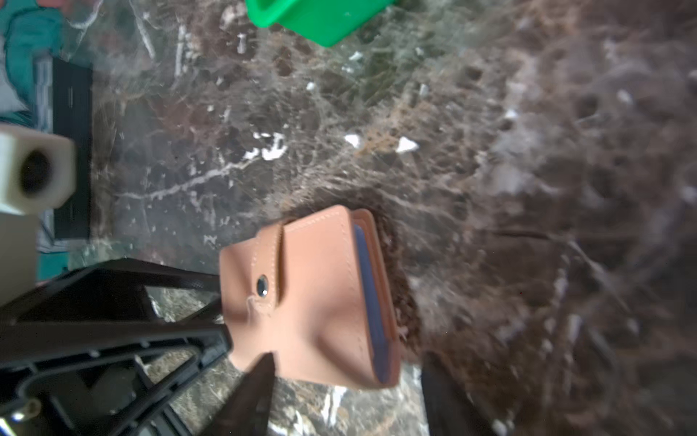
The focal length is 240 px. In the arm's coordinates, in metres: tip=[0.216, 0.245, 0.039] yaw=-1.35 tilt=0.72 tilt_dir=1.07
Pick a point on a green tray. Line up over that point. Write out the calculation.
Green tray: at (323, 20)
Where the gripper would land: (346, 364)
Offset right in the image ~ -0.016 m
Offset up in the image ~ 0.133 m
Image right, in the arm's axes = (cos(yaw), sin(yaw)) = (cos(-1.35), sin(-1.35)) = (0.219, -0.976)
Image up, in the arm's axes = (-sin(yaw), cos(yaw)) = (0.976, 0.219)
Move = offset right * image right + offset up * image up = -0.016 * (0.219, -0.976) + 0.133 * (0.976, 0.219) = (0.126, 0.045) m
Target = tip + move = (0.216, 0.245) + (0.126, 0.045) = (0.342, 0.290) m
Length of the move = sqrt(0.126**2 + 0.045**2) = 0.134 m
Lined up before the move (within 0.02 m)? 0.134 >= 0.02, so no
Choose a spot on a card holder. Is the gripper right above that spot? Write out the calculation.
Card holder: at (308, 307)
Where the gripper would land: (346, 364)
Offset right in the image ~ -0.021 m
Offset up in the image ~ 0.016 m
Image right, in the arm's axes = (cos(yaw), sin(yaw)) = (cos(-1.35), sin(-1.35)) = (0.219, -0.976)
Image up, in the arm's axes = (-sin(yaw), cos(yaw)) = (0.976, 0.219)
Move = offset right * image right + offset up * image up = -0.021 * (0.219, -0.976) + 0.016 * (0.976, 0.219) = (0.011, 0.024) m
Target = tip + move = (0.216, 0.245) + (0.011, 0.024) = (0.227, 0.269) m
Length of the move = sqrt(0.011**2 + 0.024**2) = 0.026 m
Lined up (within 0.02 m)? 0.026 >= 0.02, so no
